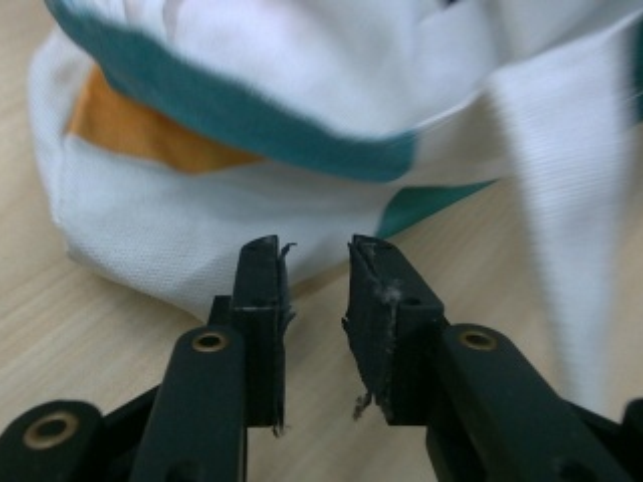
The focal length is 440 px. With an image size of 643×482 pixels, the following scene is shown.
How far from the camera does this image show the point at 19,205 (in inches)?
5.53

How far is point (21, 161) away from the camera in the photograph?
5.89 inches

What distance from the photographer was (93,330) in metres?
0.12

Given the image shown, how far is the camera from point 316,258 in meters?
0.14

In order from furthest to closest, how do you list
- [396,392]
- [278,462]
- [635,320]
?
[635,320] → [278,462] → [396,392]

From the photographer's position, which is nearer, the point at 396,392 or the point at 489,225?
the point at 396,392

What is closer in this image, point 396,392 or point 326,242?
point 396,392

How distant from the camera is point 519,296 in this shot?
0.490 ft

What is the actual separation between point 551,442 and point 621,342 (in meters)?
0.12

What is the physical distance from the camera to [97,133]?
0.439 ft

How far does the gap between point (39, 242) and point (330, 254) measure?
0.10 meters

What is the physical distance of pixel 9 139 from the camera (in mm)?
154

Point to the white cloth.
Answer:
[159, 211]

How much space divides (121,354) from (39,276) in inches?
1.50

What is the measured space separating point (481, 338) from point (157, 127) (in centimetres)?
11.5

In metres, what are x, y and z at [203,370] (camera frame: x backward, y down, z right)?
(-0.063, 0.019, -0.017)

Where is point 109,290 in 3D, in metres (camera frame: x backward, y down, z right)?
(-0.126, 0.015, -0.064)

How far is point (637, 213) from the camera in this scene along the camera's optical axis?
0.18 meters
